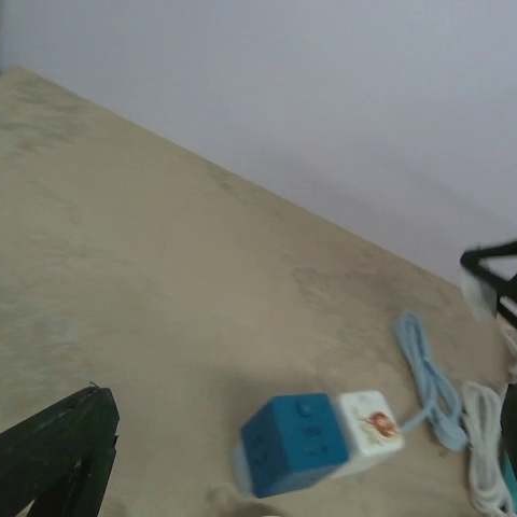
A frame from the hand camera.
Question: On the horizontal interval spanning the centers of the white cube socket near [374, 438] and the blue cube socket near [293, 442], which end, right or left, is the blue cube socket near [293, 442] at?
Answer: Left.

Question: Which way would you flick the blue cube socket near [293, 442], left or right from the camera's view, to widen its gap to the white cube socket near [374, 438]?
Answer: Left.

